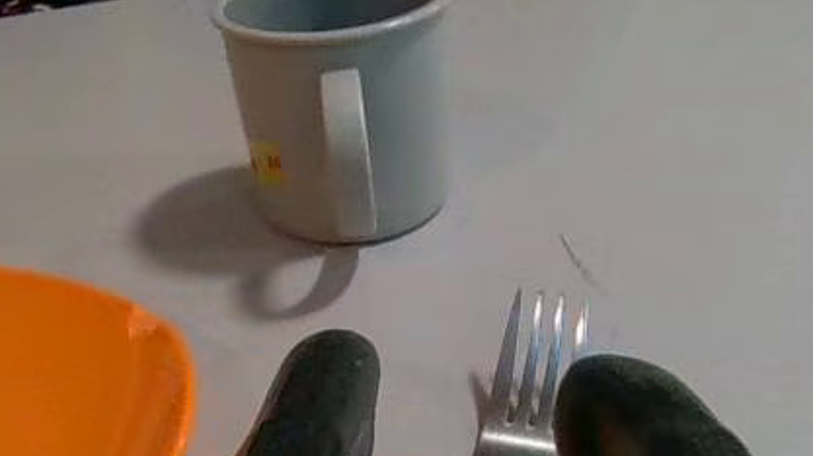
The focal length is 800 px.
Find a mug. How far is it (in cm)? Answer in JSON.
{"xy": [334, 43], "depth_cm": 23.5}
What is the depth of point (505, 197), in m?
0.31
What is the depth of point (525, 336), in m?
0.21
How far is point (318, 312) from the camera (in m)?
0.26
